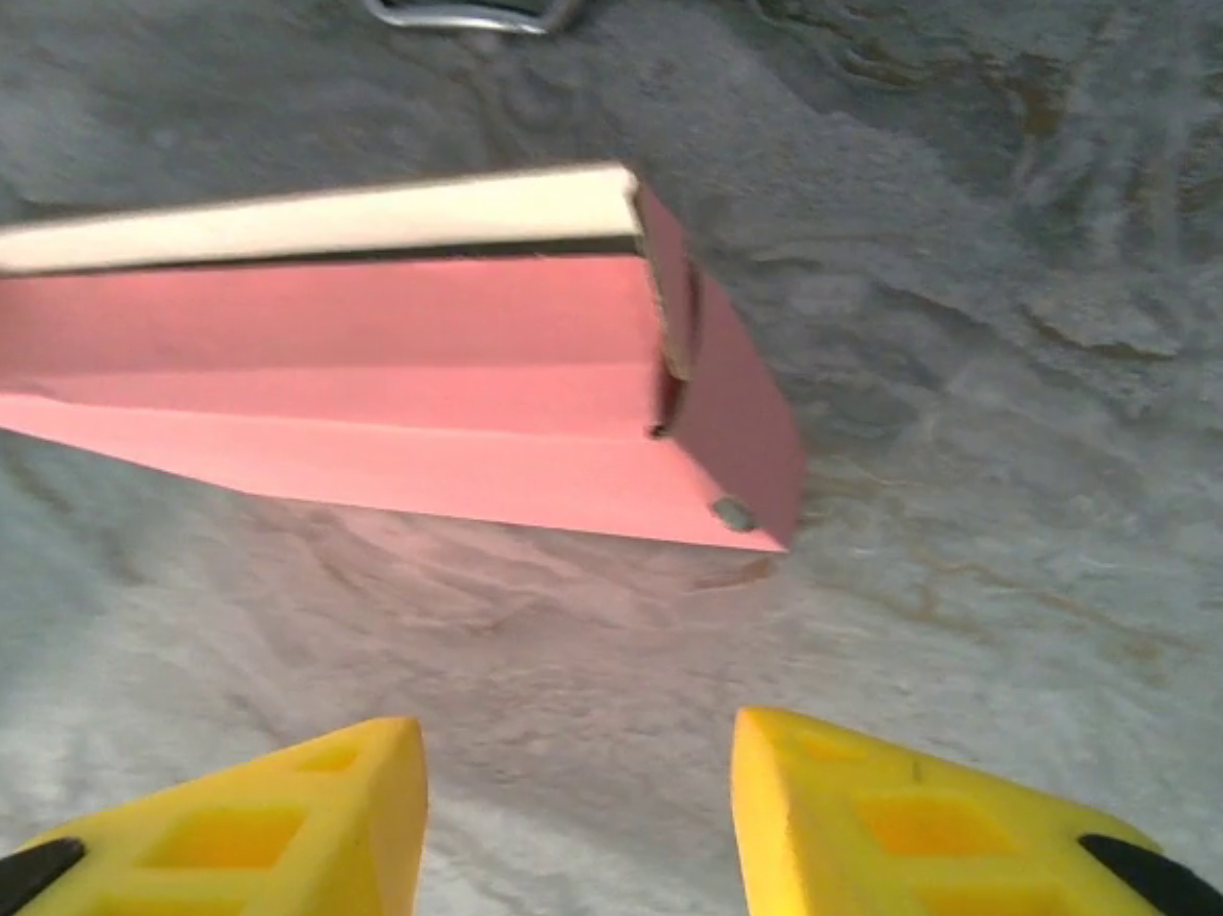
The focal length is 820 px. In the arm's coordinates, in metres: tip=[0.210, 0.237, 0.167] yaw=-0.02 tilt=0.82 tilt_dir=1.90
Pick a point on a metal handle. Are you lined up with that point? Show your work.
Metal handle: at (495, 17)
Where the gripper would land if lowered straight down: (764, 727)
Gap right in the picture ≈ -0.076 m
Gap up in the picture ≈ 0.264 m
Picture right, in the arm's axes = (cos(yaw), sin(yaw)) = (cos(-0.02), sin(-0.02)) = (1.000, -0.020)
Picture up, in the arm's axes = (-sin(yaw), cos(yaw)) = (0.020, 1.000)
Move = gap right × picture right + gap up × picture up = -0.076 × (1.000, -0.020) + 0.264 × (0.020, 1.000) = (-0.071, 0.266) m
Goal = tip + move = (0.210, 0.237) + (-0.071, 0.266) = (0.139, 0.503) m
Length of the move = √((-0.071)² + 0.266²) = 0.275 m
Lined up (within 0.02 m)? 0.275 ≥ 0.02, so no
